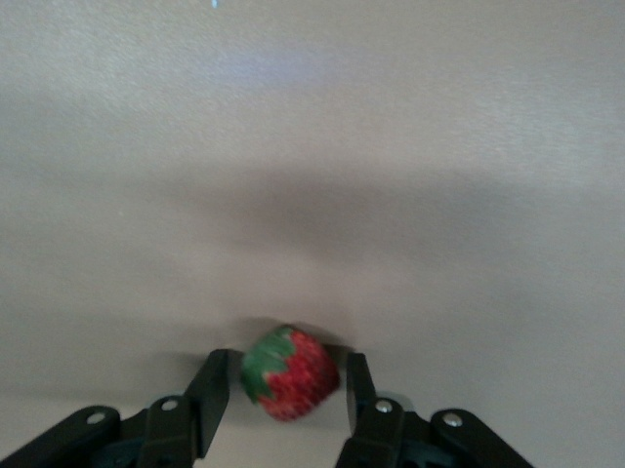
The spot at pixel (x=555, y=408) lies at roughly 0.172 m from the camera.
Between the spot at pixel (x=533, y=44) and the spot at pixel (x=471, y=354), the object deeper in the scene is the spot at pixel (x=471, y=354).
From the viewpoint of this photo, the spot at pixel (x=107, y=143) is 0.130 m away.
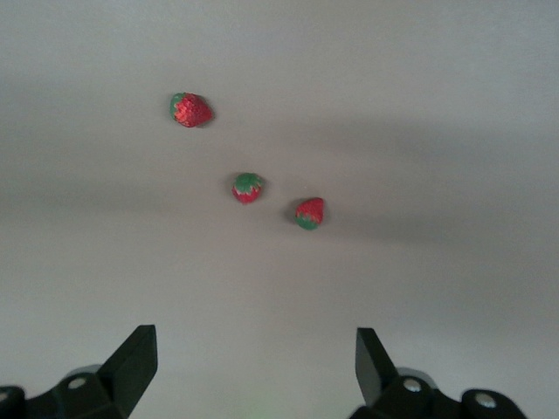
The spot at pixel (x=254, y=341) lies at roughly 0.475 m from the camera.
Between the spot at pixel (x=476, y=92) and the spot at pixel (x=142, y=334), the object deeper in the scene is the spot at pixel (x=476, y=92).
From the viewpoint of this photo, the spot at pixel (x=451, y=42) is 0.319 m away.
